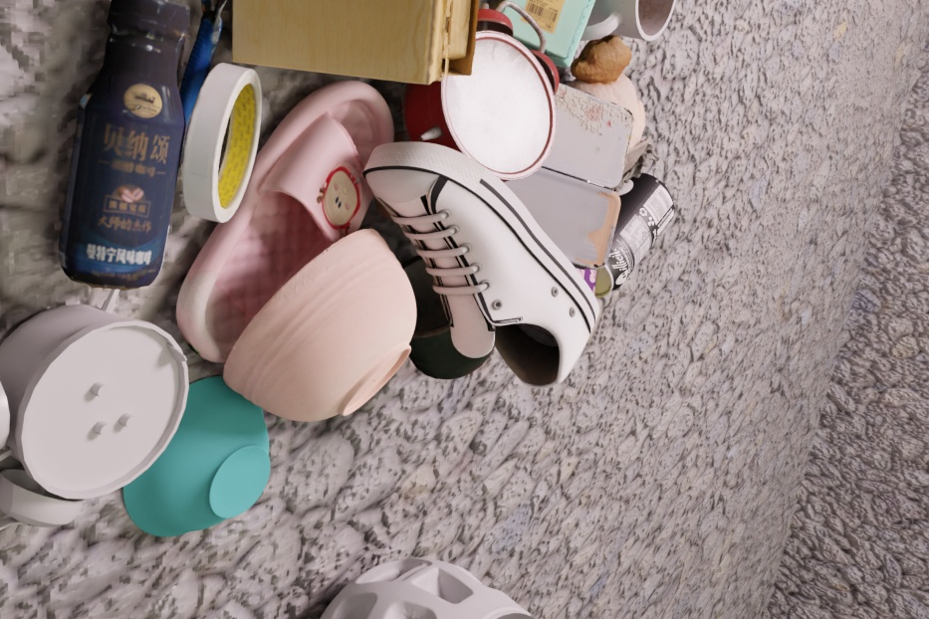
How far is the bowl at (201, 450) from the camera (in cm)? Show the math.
Edges: (240, 395), (150, 535)
Real span across the view: about 11.7 cm
Span in the image = sqrt((240 - 150)^2 + (535 - 395)^2) = 166 px
Focal length: about 910 px
Distance from the camera = focal length * real span / span in the image = 910 * 11.7 / 166 = 64.1 cm
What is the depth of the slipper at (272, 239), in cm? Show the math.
Edges: (369, 84), (206, 359)
Real span across the view: about 22.1 cm
Span in the image = sqrt((369 - 206)^2 + (359 - 84)^2) = 320 px
Distance from the camera = focal length * real span / span in the image = 910 * 22.1 / 320 = 62.8 cm
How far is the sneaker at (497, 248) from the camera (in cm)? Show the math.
Edges: (375, 148), (567, 376)
Real span across the view: about 22.0 cm
Span in the image = sqrt((567 - 375)^2 + (376 - 148)^2) = 298 px
Distance from the camera = focal length * real span / span in the image = 910 * 22.0 / 298 = 67.2 cm
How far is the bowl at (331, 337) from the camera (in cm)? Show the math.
Edges: (232, 390), (384, 238)
Real span across the view: about 14.9 cm
Span in the image = sqrt((384 - 232)^2 + (390 - 238)^2) = 215 px
Distance from the camera = focal length * real span / span in the image = 910 * 14.9 / 215 = 63.1 cm
